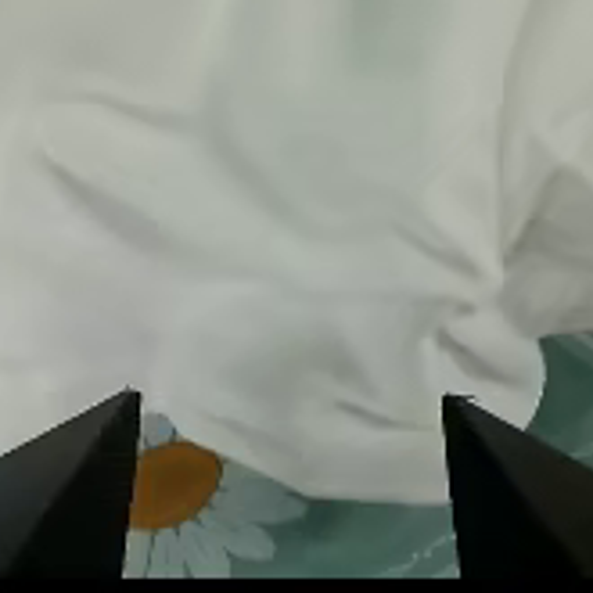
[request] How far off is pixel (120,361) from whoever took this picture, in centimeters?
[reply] 25.1 cm
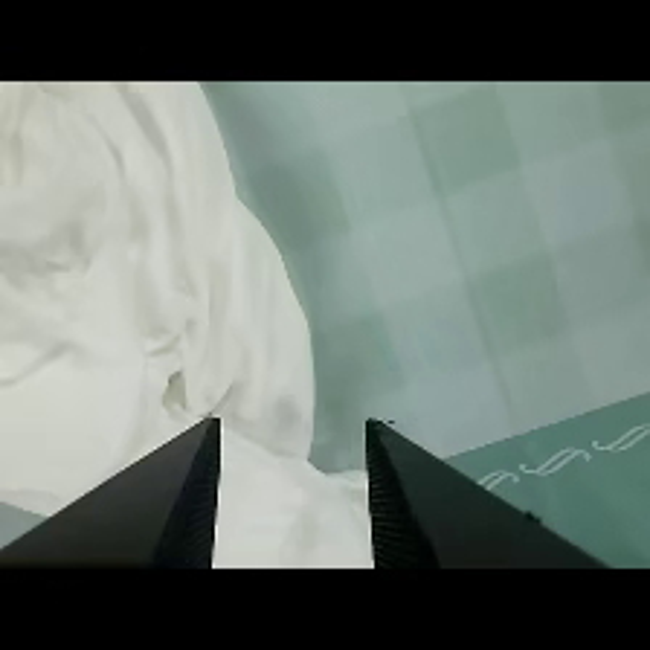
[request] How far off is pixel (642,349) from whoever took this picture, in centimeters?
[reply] 31.3 cm
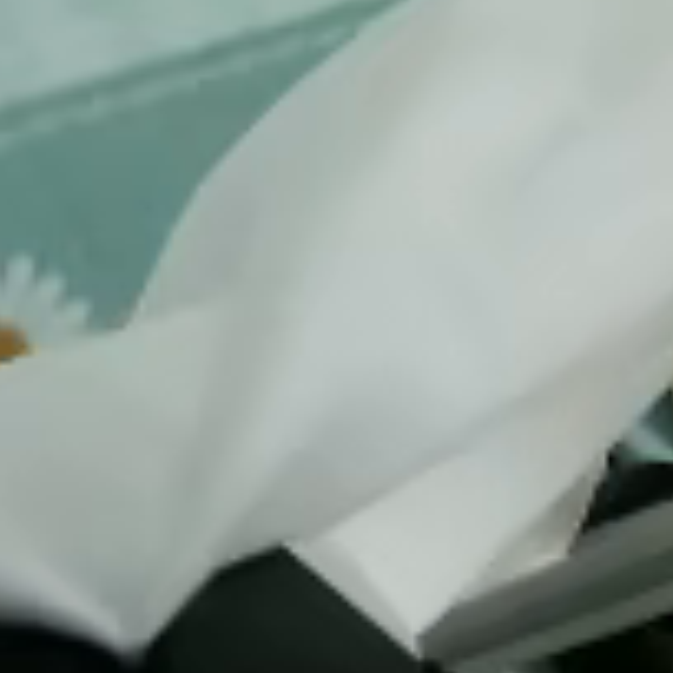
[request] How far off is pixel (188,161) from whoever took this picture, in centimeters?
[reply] 84.6 cm
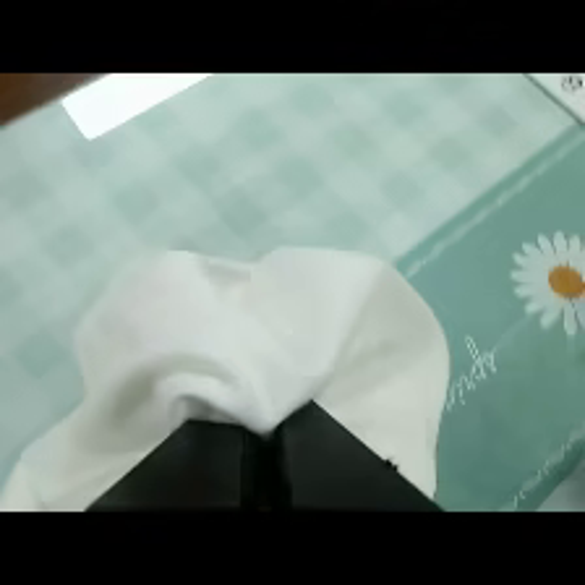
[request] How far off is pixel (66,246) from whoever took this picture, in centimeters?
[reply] 59.1 cm
